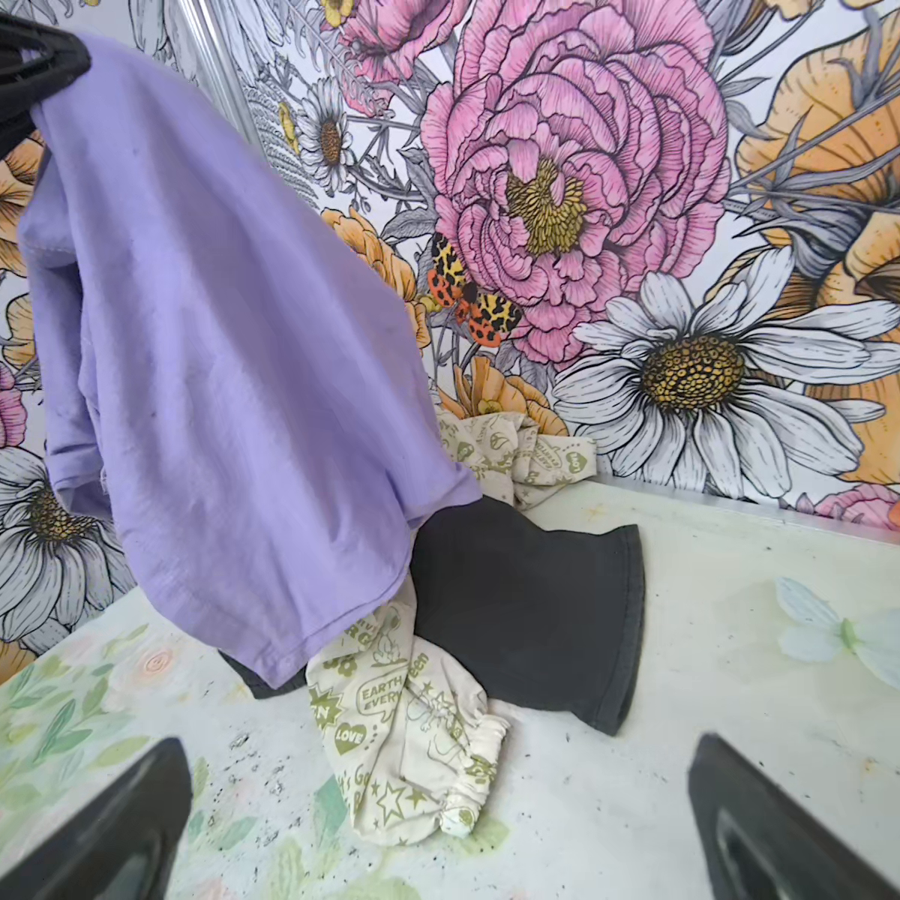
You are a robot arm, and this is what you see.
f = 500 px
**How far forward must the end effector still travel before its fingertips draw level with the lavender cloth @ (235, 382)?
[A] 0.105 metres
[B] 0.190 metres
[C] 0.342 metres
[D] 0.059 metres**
B

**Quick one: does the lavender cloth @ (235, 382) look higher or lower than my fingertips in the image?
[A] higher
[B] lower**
A

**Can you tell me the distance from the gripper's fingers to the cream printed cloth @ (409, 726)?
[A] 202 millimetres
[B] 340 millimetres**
B

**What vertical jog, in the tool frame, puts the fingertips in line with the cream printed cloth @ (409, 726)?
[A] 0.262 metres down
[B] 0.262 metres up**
A

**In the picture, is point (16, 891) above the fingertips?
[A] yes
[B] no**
B

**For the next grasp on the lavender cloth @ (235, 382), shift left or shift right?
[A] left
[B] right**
A

